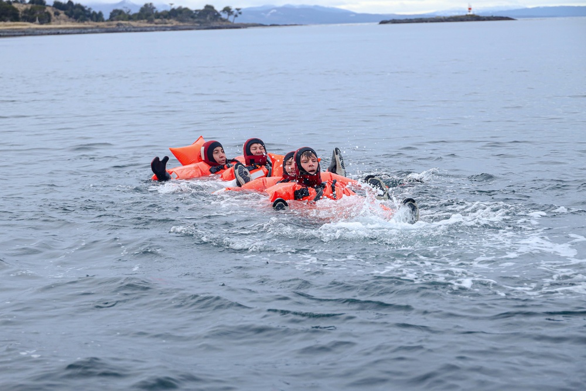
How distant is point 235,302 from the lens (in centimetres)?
842

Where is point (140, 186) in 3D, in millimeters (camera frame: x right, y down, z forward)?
(-3630, -224, 15555)

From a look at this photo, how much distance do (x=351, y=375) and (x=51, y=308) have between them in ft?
13.9

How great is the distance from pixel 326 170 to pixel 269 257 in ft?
20.2

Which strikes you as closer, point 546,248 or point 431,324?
point 431,324

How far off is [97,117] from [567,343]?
25.4 metres

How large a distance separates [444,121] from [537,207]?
1306 cm

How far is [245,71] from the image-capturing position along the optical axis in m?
52.5

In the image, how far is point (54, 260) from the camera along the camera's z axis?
34.0 feet

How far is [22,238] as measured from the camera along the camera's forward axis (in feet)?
38.0

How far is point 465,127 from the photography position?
22.9 meters

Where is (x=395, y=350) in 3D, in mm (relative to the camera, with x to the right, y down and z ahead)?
(1111, 1678, 7039)

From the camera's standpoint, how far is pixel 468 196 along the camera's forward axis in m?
13.0

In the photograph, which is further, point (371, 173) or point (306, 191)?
point (371, 173)

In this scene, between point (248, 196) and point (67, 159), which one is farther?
point (67, 159)

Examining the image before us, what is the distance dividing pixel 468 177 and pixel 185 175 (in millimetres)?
6807

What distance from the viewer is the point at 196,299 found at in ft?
28.0

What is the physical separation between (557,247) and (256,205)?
5.68 meters

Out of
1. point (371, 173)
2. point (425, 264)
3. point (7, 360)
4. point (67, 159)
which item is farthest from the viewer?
point (67, 159)

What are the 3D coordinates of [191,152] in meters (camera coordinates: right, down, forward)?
(-2.71, -1.14, 17.36)

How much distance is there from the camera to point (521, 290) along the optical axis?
8258 millimetres

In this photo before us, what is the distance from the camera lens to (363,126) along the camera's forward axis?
24.3 meters

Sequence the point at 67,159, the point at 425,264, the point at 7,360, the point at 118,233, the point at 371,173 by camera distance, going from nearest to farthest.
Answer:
the point at 7,360 < the point at 425,264 < the point at 118,233 < the point at 371,173 < the point at 67,159
